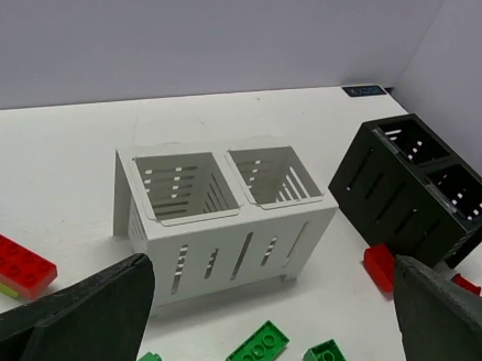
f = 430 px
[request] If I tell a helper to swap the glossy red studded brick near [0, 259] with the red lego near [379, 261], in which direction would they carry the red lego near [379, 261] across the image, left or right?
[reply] left
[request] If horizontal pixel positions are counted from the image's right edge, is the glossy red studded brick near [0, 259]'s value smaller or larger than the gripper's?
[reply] larger
